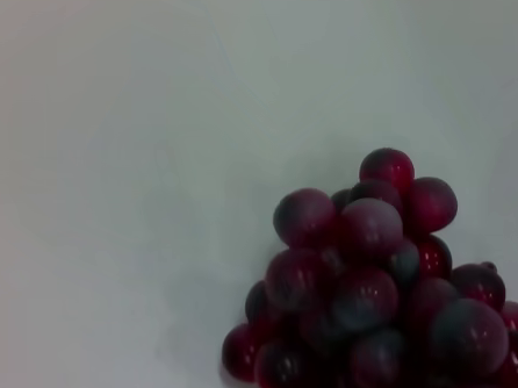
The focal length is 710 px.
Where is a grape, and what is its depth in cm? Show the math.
Position in the image: (304, 214)
Edge pixels: (281, 239), (325, 195)
Size in the image = √((325 - 281)² + (239 - 195)²) = 62 px
Real size ≈ 1.8 cm
Distance = focal length · real size / size in the image = 710 · 1.8 / 62 = 20.6 cm
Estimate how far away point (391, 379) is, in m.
0.19
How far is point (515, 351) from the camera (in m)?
0.18
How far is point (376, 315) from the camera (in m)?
0.19
